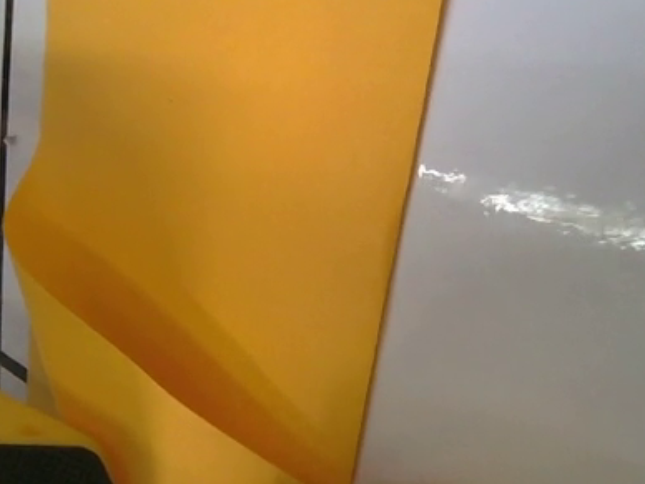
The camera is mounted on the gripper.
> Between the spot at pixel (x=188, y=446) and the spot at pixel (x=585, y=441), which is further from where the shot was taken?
The more distant is the spot at pixel (x=188, y=446).
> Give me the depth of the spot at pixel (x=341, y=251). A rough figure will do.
I'd say 0.10 metres.
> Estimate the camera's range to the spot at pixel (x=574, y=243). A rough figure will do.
Estimated at 0.08 metres.
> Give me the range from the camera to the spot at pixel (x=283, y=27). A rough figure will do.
The camera is 0.10 metres from the spot at pixel (x=283, y=27).
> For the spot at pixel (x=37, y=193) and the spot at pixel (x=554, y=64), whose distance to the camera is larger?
The spot at pixel (x=37, y=193) is farther.
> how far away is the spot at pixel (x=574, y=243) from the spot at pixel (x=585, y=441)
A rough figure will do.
It's about 0.02 metres.
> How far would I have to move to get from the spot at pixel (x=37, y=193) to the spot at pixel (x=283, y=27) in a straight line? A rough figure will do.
roughly 0.08 metres
